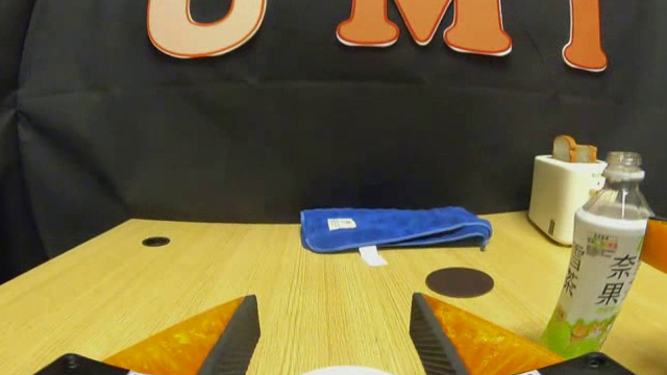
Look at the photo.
Point <175, 147> sits 633 mm from the camera.
The z-distance from the camera to point <587, 117> is 590 mm.
The picture puts point <450, 359> at a depth of 95 mm.
Relative to the camera, point <317, 169> sits at a depth of 664 mm.
Point <579, 82> lies at roughly 565 mm from the camera.
Measured from the camera, point <67, 34> is 491 mm away.
